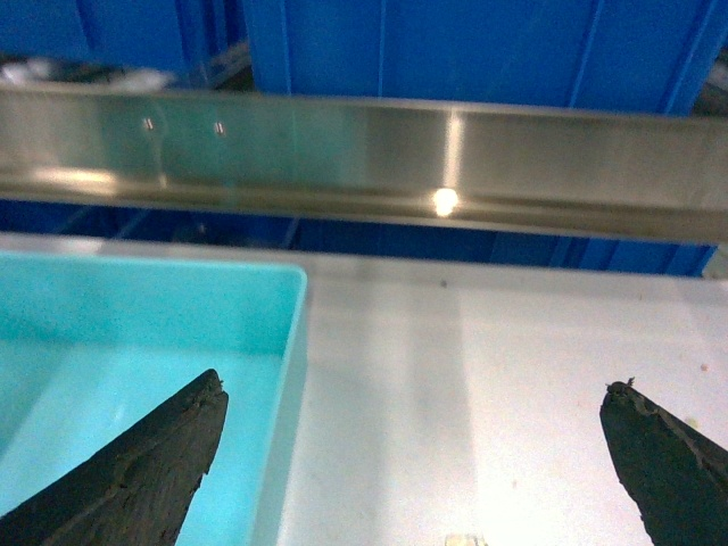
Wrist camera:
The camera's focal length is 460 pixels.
from the fingertips, is the turquoise bin located at column 132, row 353 under 23 in away
(yes/no)
Answer:
yes
